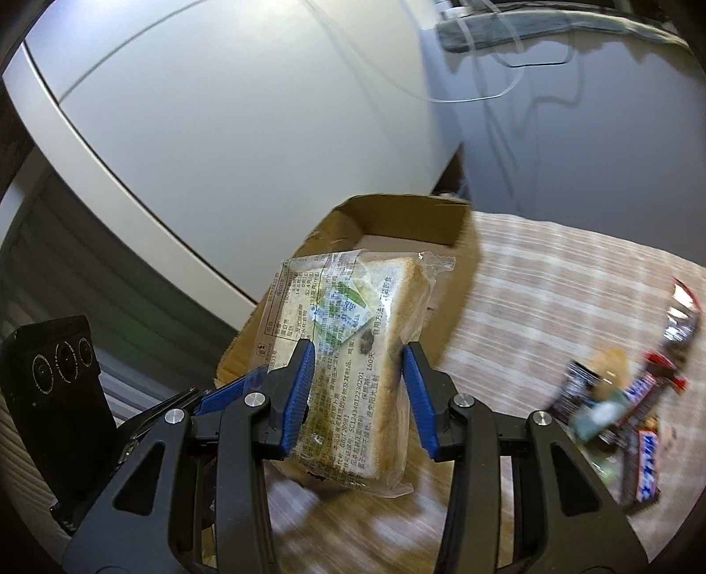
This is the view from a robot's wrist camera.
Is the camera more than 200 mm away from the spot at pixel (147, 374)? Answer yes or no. Yes.
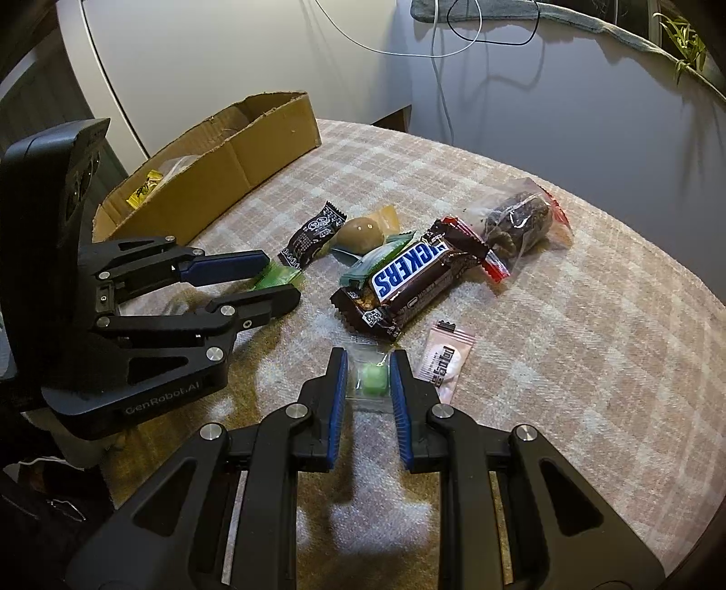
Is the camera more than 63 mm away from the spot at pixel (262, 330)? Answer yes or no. Yes.
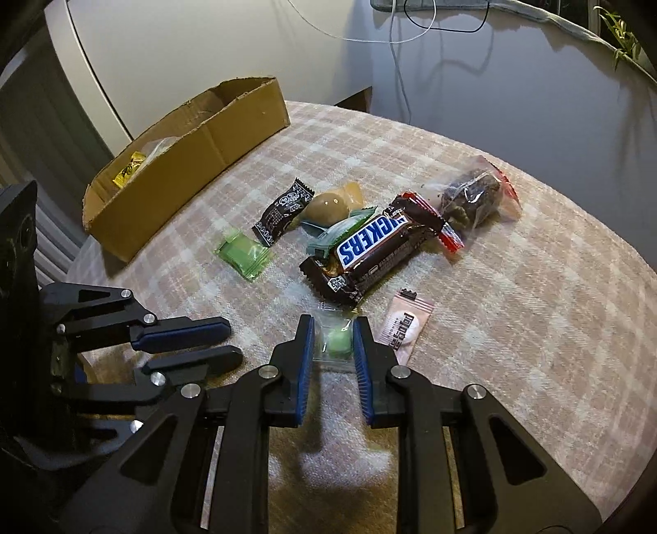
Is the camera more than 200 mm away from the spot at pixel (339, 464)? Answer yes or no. No.
